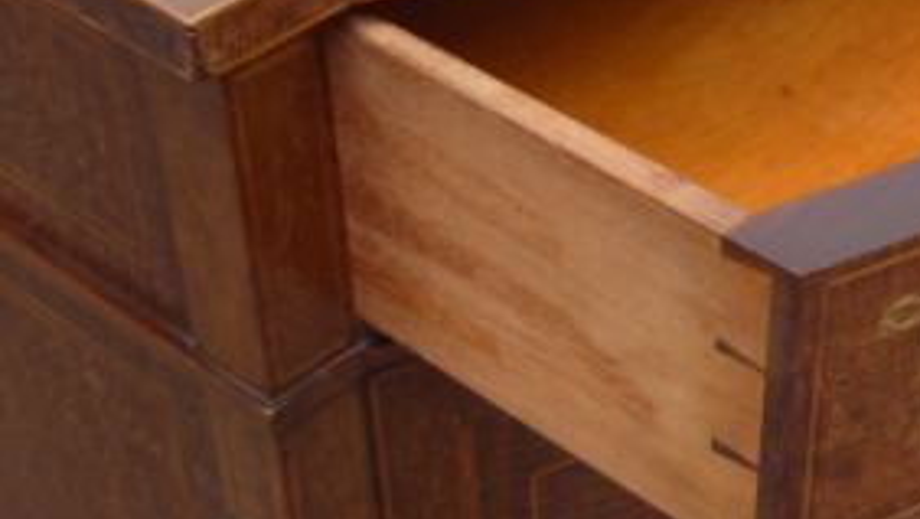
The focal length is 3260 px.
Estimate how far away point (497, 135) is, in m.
1.066
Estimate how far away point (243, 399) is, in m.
1.194
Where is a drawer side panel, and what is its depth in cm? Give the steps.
Location: (552, 275)
Edges: (331, 53), (755, 478)
Span in pixels = √((755 − 331)² + (478 − 53)²) = 600 px
True span ≈ 20.0 cm
Depth = focal length × true span / span in pixels = 3260 × 20.0 / 600 = 108.7 cm
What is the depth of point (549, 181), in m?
1.059
